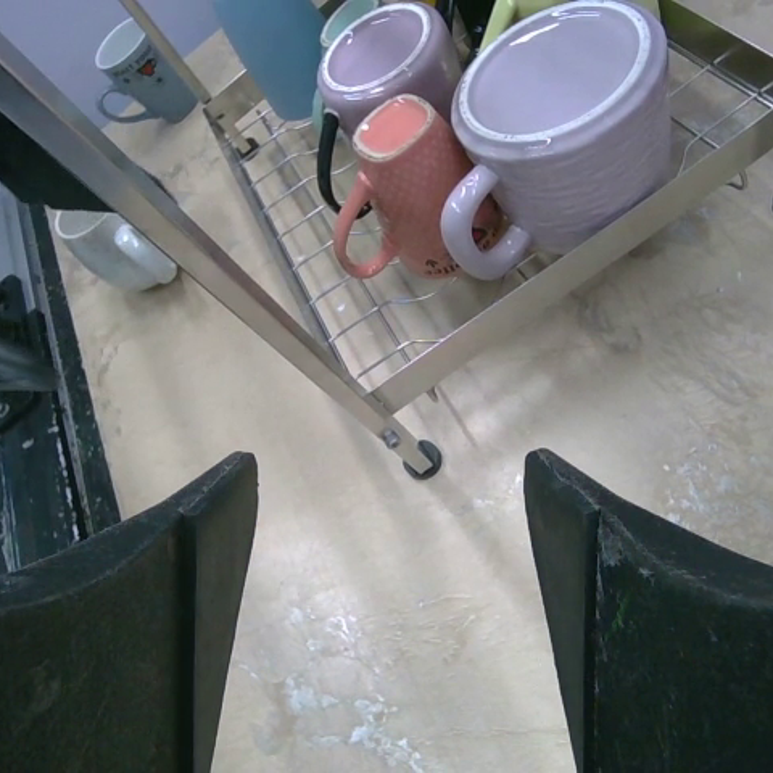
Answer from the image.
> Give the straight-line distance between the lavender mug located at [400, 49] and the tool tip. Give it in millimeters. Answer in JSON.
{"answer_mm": 298}
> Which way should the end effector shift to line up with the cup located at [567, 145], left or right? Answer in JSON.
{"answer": "right"}
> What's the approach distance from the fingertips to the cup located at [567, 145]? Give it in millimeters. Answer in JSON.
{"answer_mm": 176}
